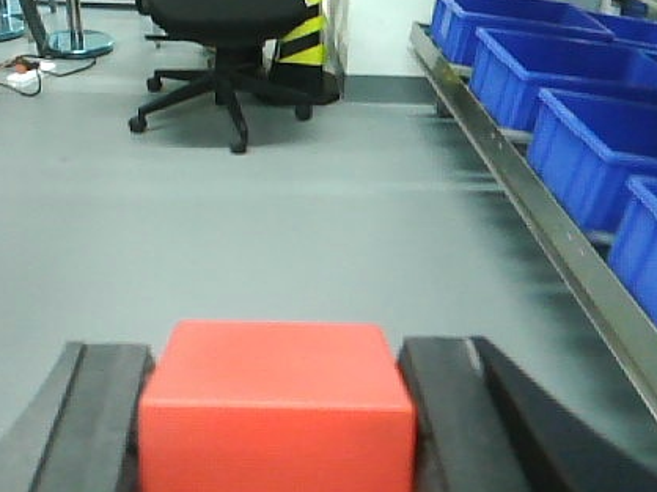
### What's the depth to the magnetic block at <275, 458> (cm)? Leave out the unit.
9.5

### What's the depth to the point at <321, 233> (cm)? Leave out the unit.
208.6

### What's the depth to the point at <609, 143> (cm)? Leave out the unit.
176.0

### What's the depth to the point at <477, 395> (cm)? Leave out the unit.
10.0

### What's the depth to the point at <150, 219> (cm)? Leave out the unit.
208.4

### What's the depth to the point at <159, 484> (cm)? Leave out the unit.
9.5

